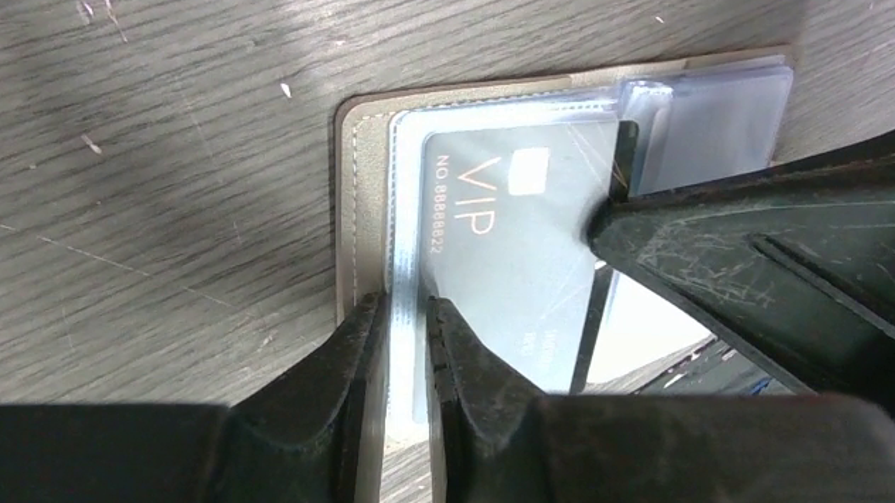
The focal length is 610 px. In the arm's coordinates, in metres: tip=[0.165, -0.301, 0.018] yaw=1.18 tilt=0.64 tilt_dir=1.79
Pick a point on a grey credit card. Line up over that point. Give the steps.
Grey credit card: pixel (516, 182)
Spot straight below the gripper: (397, 299)
Gap right in the picture ≈ 0.032 m
Gap up in the picture ≈ 0.025 m
Picture right, in the arm's axes = (cos(yaw), sin(yaw)) = (cos(1.18), sin(1.18)) = (0.381, 0.925)
Picture up, in the arm's axes = (-sin(yaw), cos(yaw)) = (-0.925, 0.381)
Move = gap right × picture right + gap up × picture up = 0.032 × (0.381, 0.925) + 0.025 × (-0.925, 0.381) = (-0.011, 0.039) m
Goal = tip + move = (0.165, -0.301) + (-0.011, 0.039) = (0.154, -0.262) m
Distance to move = √((-0.011)² + 0.039²) = 0.041 m
Lined up before the move (within 0.02 m)? 0.041 ≥ 0.02, so no
